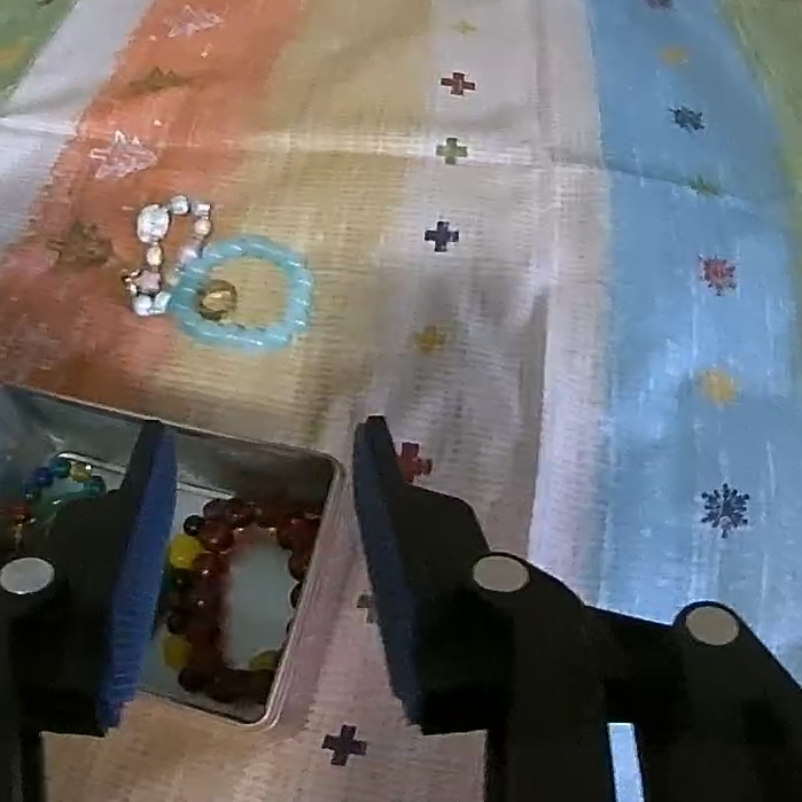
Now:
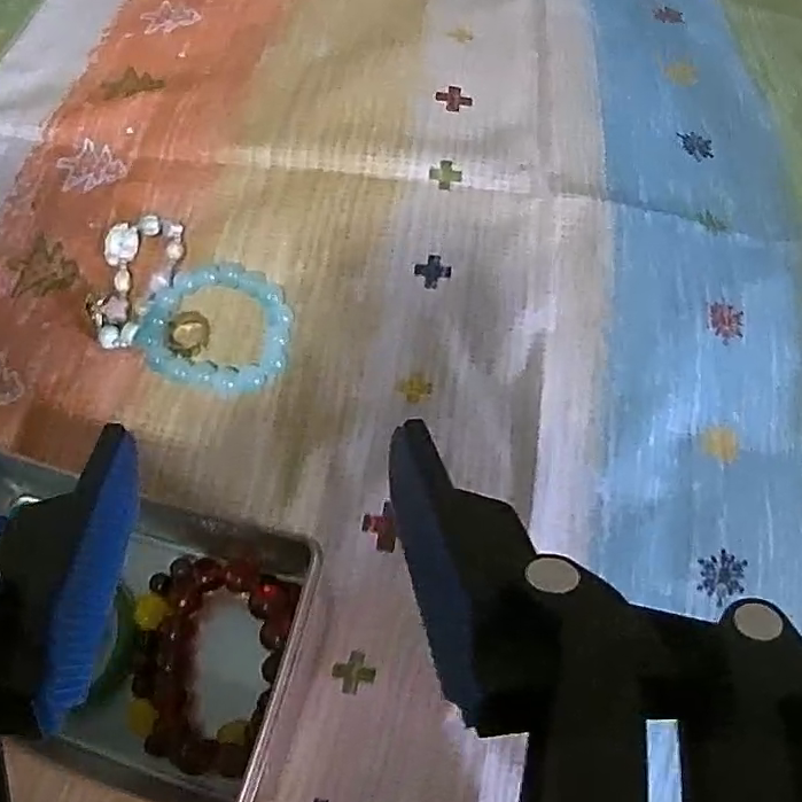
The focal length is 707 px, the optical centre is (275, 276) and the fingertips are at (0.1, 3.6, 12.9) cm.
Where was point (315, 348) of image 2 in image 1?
[335, 307]
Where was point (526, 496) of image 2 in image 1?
[533, 436]
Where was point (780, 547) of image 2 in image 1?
[782, 483]
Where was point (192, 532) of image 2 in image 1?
[223, 469]
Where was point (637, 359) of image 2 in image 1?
[636, 311]
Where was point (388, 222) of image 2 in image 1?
[400, 194]
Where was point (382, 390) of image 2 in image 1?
[398, 344]
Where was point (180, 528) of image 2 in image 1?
[212, 467]
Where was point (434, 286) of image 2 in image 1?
[443, 249]
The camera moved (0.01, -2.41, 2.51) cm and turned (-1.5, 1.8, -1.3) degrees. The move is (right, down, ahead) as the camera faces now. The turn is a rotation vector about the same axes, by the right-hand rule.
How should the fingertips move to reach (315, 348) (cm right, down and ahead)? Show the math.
In image 1: (335, 307)
Lens distortion: small
Corrected for the turn = (335, 307) rotated by (1.5, -1.8, 1.3) degrees = (312, 290)
Parallax in y = 290 - 348 = -58 px
Pixels from centre = 290 - 276 = 14 px
Depth = (focal length × move down - pixels from centre × move ahead) / parallax = (707 × (-2.41) - 14 × 2.51) / (-58) = (-1703.87 - 35.14) / (-58) = -1739.01 / (-58) = 30.0 cm
Right of the camera = (x - centre x) × depth / focal length = (315 - 275) × 30.0 / 707 = 1.7 cm
Down from the camera = (y - centre y) × depth / focal length = (348 - 276) × 30.0 / 707 = 3.1 cm
Offset = (right, down, depth) - fingertips = (1.7, 3.1, 30.0) - (0.1, 3.6, 12.9) = (1.6, -0.5, 17.1) cm
Between the fingers? no
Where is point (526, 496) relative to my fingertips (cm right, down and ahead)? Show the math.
In image 1: (533, 436)
Lens distortion: too large to triangulate
Depth by eye ≈ 24.8 cm
Right of the camera ≈ 9.5 cm
Down from the camera ≈ 8.4 cm
Offset = (right, down, depth) - fingertips = (9.5, 8.4, 24.8) - (0.1, 3.6, 12.9) = (9.4, 4.8, 11.9) cm
Between the fingers? no
